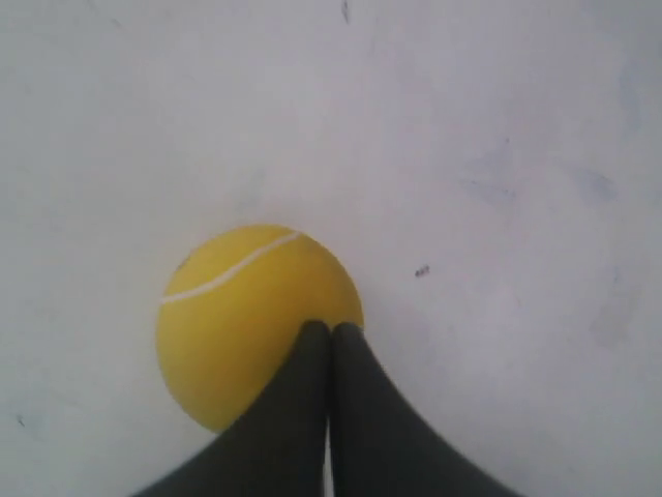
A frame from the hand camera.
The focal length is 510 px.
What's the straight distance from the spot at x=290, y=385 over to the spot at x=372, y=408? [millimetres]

15 millimeters

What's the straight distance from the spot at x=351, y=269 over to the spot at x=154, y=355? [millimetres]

75 millimeters

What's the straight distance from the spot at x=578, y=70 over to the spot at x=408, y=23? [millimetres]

92 millimeters

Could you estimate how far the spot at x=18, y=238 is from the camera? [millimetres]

147 millimeters

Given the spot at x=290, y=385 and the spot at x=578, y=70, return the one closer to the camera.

the spot at x=290, y=385

